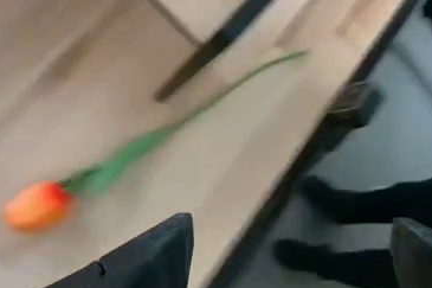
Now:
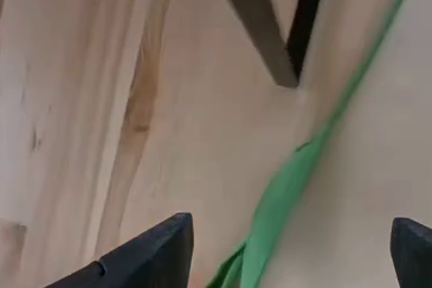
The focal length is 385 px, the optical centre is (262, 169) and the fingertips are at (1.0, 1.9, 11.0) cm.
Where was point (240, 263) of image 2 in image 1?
[91, 175]
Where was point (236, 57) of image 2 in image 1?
[138, 71]
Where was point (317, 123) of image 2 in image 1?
[165, 125]
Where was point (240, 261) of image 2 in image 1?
[92, 173]
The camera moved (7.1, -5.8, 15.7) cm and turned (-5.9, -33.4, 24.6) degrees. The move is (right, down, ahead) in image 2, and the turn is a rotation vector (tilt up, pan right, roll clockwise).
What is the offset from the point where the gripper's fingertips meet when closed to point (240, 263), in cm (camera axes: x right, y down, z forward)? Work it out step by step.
Same point in image 1: (91, 175)
Lens distortion: small
Without the rotation = (91, 175) rotated by (5.9, 33.4, -24.6) degrees = (328, 155)
Disparity in y = 155 - 263 = -108 px
Pixels from centre = 155 - 169 = -14 px
Depth = (focal length · move down - pixels from centre · move ahead) / disparity = (385 · (-5.8) - (-14) · 15.7) / (-108) = (-2233 - (-219.8)) / (-108) = -2013.2 / (-108) = 18.6 cm
Right of the camera = (x - centre x) · depth / focal length = (240 - 262) · 18.6 / 385 = -1.1 cm
Down from the camera = (y - centre y) · depth / focal length = (263 - 169) · 18.6 / 385 = 4.5 cm
From the fingertips = (right, down, depth) - fingertips = (-1.1, 4.5, 18.6) - (1.0, 1.9, 11.0) = (-2.1, 2.6, 7.6) cm
Between the fingers? no
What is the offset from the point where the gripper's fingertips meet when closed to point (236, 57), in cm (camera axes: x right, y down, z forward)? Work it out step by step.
Same point in image 1: (138, 71)
Lens distortion: small
Without the rotation = (138, 71) rotated by (5.9, 33.4, -24.6) degrees = (324, 45)
Disparity in x = 324 - 236 = 88 px
Pixels from centre = 324 - 262 = 62 px
Depth = (focal length · move right - pixels from centre · move ahead) / disparity = (385 · 7.1 - 62 · 15.7) / 88 = (2733.5 - 973.4) / 88 = 1760.1 / 88 = 20.0 cm
Right of the camera = (x - centre x) · depth / focal length = (236 - 262) · 20.0 / 385 = -1.4 cm
Down from the camera = (y - centre y) · depth / focal length = (57 - 169) · 20.0 / 385 = -5.8 cm
From the fingertips = (right, down, depth) - fingertips = (-1.4, -5.8, 20.0) - (1.0, 1.9, 11.0) = (-2.4, -7.7, 9.0) cm
Between the fingers? no
